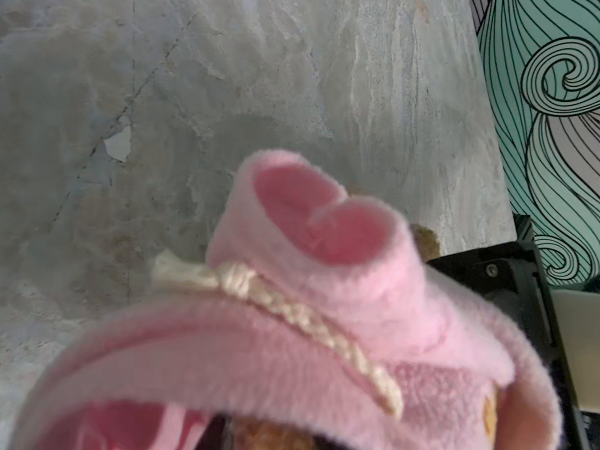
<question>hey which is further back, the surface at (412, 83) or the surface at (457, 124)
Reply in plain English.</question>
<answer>From the camera's viewpoint, the farther of the surface at (412, 83) and the surface at (457, 124) is the surface at (457, 124).</answer>
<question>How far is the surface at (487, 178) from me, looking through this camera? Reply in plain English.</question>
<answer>The camera depth at the surface at (487, 178) is 0.567 metres.</answer>
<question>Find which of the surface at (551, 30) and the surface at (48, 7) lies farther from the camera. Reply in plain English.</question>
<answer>Between the surface at (48, 7) and the surface at (551, 30), the one that lies farther from the camera is the surface at (551, 30).</answer>
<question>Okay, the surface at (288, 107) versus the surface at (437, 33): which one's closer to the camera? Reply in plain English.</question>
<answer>Measured from the camera, the closer of the surface at (288, 107) and the surface at (437, 33) is the surface at (288, 107).</answer>
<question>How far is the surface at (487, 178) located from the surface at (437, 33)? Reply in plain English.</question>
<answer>The vector from the surface at (487, 178) to the surface at (437, 33) has a length of 0.227 metres.</answer>
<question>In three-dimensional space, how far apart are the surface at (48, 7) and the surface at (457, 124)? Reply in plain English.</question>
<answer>Measured in 3D, the distance from the surface at (48, 7) to the surface at (457, 124) is 0.479 metres.</answer>
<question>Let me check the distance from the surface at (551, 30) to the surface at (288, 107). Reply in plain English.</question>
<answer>The vector from the surface at (551, 30) to the surface at (288, 107) has a length of 0.512 metres.</answer>
